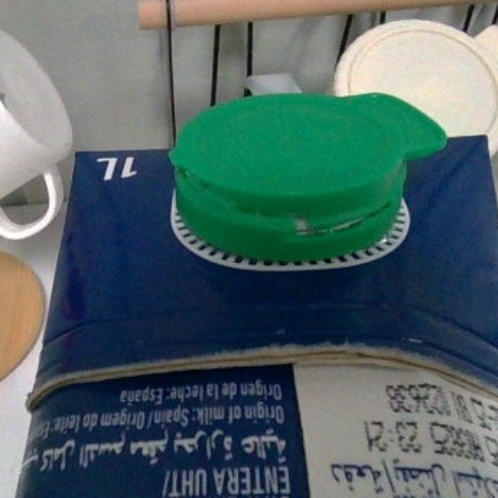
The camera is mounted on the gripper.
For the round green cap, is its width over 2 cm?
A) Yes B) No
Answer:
A
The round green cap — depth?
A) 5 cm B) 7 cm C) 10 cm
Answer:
B
